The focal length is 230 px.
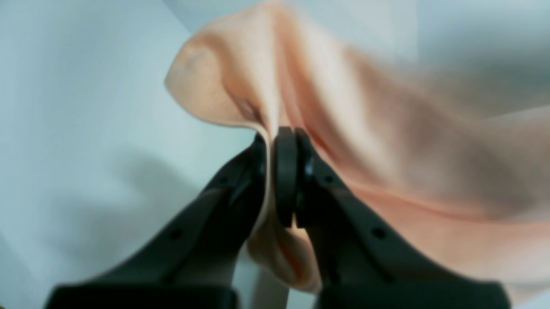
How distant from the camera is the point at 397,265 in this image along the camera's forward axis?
5.3cm

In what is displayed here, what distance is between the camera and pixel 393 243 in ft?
0.194

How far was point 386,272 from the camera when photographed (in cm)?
5.2

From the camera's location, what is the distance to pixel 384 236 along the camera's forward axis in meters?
0.061

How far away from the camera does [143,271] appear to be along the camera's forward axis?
0.166 ft

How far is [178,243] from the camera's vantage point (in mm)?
58

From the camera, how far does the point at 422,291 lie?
0.129 ft

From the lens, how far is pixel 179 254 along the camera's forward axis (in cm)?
5.5
